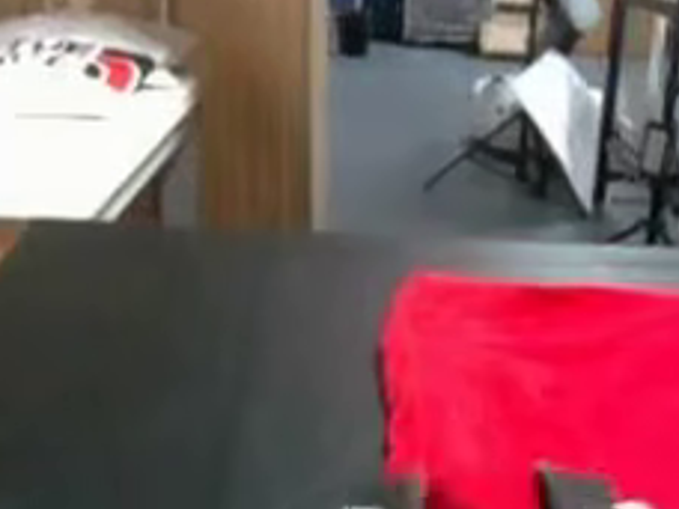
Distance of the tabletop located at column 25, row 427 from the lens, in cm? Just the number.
36.9
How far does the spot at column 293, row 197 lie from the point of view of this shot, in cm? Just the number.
103.4
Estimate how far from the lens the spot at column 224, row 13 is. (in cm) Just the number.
112.9
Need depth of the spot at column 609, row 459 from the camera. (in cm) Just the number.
33.9
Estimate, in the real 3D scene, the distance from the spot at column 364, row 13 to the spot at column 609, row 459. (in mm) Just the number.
6207
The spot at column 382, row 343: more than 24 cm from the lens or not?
Yes
